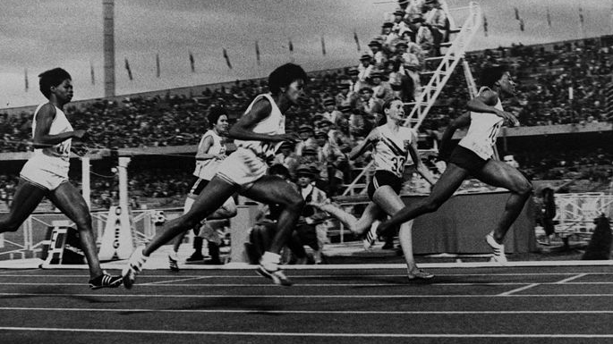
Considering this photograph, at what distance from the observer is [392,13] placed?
37.7 feet

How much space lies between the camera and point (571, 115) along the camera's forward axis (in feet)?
56.8

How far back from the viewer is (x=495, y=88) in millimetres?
6474

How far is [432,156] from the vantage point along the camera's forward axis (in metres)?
11.3

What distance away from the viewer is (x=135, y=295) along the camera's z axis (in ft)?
24.7

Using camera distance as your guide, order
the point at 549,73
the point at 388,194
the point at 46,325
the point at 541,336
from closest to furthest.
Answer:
the point at 541,336 < the point at 46,325 < the point at 388,194 < the point at 549,73

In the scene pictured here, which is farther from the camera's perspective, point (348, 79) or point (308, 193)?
point (348, 79)

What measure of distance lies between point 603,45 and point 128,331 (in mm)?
14206

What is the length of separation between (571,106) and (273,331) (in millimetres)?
14066

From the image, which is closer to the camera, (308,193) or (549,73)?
(308,193)

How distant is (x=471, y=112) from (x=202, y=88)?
17.6ft

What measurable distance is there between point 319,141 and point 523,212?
2.81m

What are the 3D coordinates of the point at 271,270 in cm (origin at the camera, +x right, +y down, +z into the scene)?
(-23, 66, 552)

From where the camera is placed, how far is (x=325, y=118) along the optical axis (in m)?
10.8

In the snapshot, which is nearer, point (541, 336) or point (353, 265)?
point (541, 336)

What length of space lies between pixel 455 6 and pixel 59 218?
15.9 m

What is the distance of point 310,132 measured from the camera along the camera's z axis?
9.59 m

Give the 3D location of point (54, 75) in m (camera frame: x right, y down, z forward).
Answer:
(-1.94, -0.74, 6.27)

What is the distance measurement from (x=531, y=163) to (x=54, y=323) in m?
12.7

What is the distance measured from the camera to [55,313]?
6.40 metres

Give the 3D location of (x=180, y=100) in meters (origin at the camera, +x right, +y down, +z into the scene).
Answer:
(-1.74, -0.99, 11.28)

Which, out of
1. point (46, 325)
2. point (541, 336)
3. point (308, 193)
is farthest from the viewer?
point (308, 193)

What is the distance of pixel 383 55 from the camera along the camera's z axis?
12.3 m
